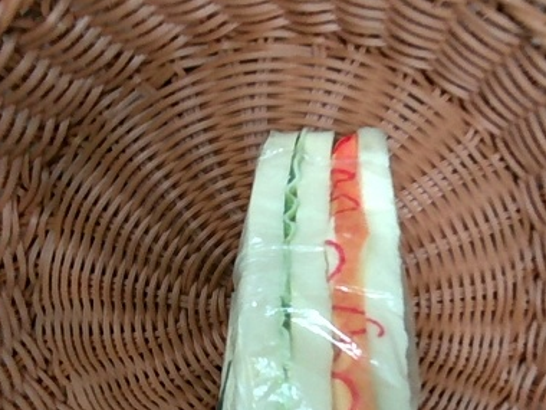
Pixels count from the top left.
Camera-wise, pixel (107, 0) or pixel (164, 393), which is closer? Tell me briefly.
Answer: Pixel (107, 0).
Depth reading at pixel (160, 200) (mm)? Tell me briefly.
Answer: I'd estimate 242 millimetres.
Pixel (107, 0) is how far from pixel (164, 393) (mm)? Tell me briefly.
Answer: ~159 millimetres
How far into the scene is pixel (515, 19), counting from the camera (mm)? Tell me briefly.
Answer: It's 181 millimetres away.
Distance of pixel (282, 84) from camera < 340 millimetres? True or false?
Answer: true
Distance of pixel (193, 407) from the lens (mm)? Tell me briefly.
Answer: The camera is 247 millimetres from pixel (193, 407).
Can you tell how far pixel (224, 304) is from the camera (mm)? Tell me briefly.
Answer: 241 millimetres from the camera.
